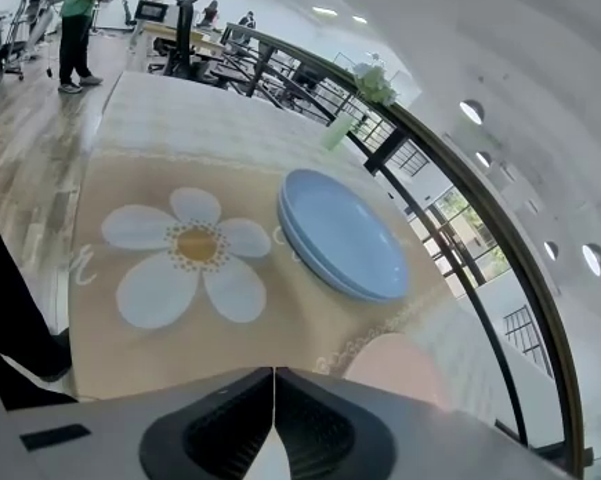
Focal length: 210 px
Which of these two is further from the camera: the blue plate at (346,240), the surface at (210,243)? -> the blue plate at (346,240)
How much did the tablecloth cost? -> The photo can't show what the tablecloth cost.
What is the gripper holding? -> Nothing, as far as can be seen.
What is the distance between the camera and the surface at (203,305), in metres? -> roughly 0.162m
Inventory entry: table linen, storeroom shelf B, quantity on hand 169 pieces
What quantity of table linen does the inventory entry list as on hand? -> 169 pieces
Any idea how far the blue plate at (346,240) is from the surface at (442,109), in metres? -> roughly 6.057m
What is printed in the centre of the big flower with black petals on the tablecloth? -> The flower's petals are white, not black, and its centre is a golden-brown disc ringed with dots.
